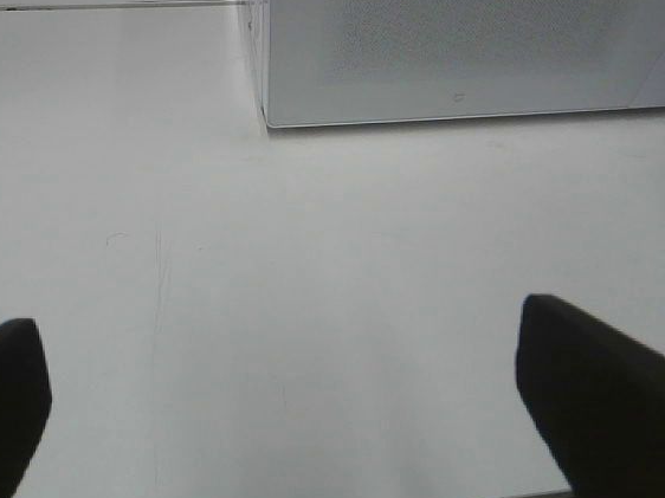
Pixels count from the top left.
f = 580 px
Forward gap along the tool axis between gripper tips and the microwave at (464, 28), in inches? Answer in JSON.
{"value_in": 15.2}
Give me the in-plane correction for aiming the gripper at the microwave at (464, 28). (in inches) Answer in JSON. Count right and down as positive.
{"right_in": 5.9, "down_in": -1.5}
